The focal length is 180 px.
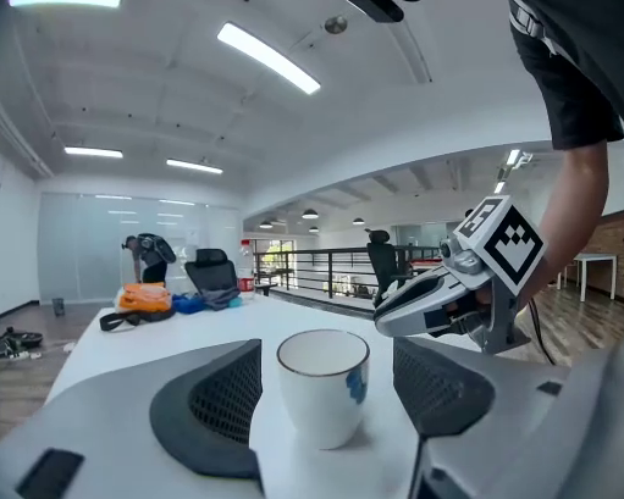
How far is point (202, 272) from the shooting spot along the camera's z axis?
1.587m

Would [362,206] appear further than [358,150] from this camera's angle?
Yes

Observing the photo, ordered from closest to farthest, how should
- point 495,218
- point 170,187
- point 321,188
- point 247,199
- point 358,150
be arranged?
point 495,218
point 358,150
point 321,188
point 170,187
point 247,199

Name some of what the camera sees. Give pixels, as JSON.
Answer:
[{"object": "cup", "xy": [324, 384]}]

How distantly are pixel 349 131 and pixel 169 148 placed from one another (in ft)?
14.451

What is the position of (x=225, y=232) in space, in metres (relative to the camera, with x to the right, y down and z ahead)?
(-2.563, -0.503, 5.221)

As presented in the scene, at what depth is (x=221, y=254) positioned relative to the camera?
1.820 metres

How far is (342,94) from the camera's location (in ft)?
8.647

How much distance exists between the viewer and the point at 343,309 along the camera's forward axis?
2.900 meters

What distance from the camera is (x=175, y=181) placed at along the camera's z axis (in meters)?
4.219

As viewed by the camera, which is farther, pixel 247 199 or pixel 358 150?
pixel 247 199

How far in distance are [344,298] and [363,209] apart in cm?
379.9

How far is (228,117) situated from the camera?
323.2 cm

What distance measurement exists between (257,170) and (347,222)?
10.710 feet

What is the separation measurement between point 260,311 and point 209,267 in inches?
55.37

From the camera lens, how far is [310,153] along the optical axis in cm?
355.6

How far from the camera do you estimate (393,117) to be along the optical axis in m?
2.302

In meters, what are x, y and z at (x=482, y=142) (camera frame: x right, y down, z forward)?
(2.036, -1.325, 1.498)
